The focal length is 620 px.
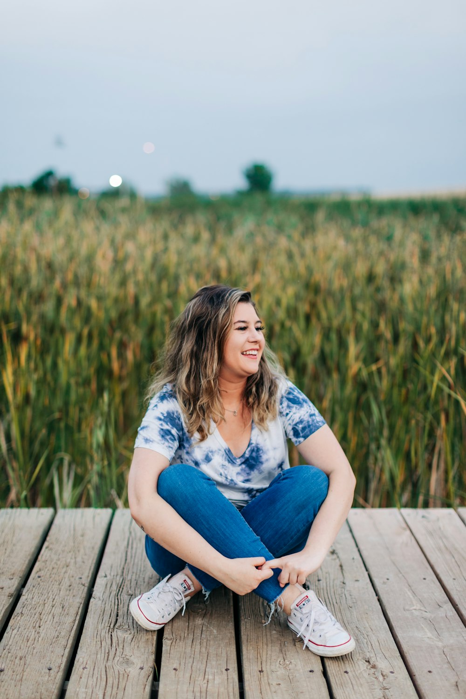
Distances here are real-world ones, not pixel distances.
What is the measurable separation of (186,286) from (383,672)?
212 centimetres

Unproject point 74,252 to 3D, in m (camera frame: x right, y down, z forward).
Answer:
(-0.95, -0.58, 3.71)

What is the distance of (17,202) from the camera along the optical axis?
7.23 meters

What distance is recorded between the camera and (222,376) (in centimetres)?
158

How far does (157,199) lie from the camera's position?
13398 millimetres

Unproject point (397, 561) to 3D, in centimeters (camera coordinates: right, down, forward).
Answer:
(46, 59, 172)

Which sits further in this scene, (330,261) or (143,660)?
(330,261)

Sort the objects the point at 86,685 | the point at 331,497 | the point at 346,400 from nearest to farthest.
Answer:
the point at 86,685, the point at 331,497, the point at 346,400

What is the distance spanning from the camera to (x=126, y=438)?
255 centimetres

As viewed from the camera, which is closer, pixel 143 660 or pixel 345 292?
pixel 143 660

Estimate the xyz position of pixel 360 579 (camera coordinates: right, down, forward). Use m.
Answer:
(0.34, 0.60, 1.63)

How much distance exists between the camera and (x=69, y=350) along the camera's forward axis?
95.4 inches

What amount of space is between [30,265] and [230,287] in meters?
2.06

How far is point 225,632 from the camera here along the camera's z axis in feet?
4.60

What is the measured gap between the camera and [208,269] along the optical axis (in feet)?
11.3

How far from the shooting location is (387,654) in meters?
1.33

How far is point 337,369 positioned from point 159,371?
103 centimetres

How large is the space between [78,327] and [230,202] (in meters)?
11.5

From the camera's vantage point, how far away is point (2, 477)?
2412mm

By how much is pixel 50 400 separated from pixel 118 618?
3.60 feet

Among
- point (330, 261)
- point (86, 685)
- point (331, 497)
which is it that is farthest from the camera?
point (330, 261)

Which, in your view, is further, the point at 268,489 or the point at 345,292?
the point at 345,292

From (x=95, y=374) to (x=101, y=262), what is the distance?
0.93 metres
